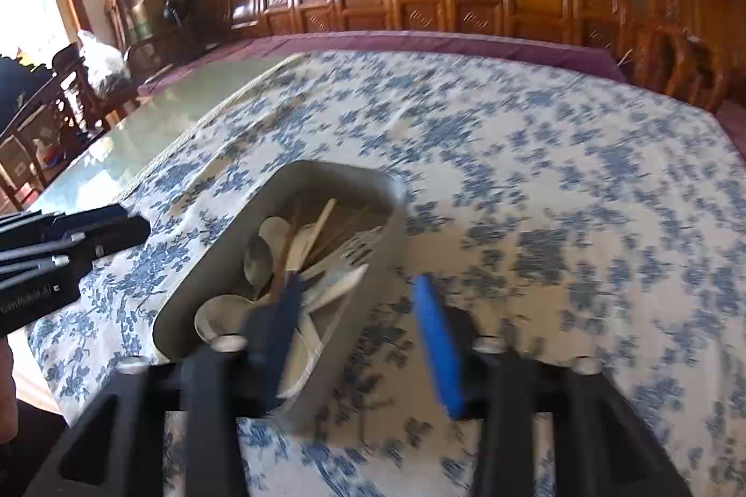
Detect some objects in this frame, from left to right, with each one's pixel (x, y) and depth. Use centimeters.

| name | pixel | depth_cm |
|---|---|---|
| white plastic bag | [108, 71] | 137.8 |
| gray plastic tray | [219, 270] | 24.8 |
| metal spoon | [223, 314] | 22.6 |
| metal spoon | [257, 260] | 27.1 |
| wooden chopstick | [278, 280] | 26.0 |
| purple seat cushion | [596, 62] | 80.6 |

